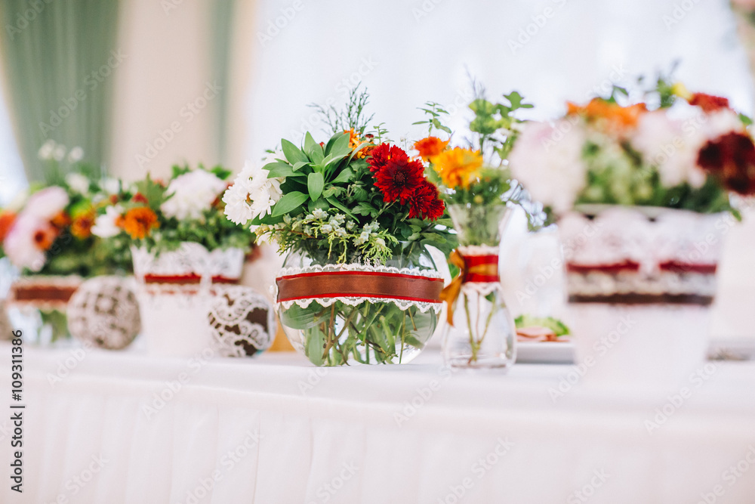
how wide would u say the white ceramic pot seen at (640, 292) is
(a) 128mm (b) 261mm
(a) 128mm
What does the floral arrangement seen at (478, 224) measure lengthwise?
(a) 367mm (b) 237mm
(b) 237mm
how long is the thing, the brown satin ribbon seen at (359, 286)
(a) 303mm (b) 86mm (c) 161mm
(c) 161mm
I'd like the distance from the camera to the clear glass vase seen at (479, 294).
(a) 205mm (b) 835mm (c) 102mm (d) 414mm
(b) 835mm
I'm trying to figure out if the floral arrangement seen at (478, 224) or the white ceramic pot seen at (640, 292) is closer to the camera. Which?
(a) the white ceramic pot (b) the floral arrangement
(a) the white ceramic pot
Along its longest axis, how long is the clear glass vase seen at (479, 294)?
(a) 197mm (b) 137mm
(b) 137mm
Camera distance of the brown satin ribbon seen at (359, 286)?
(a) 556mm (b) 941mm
(b) 941mm
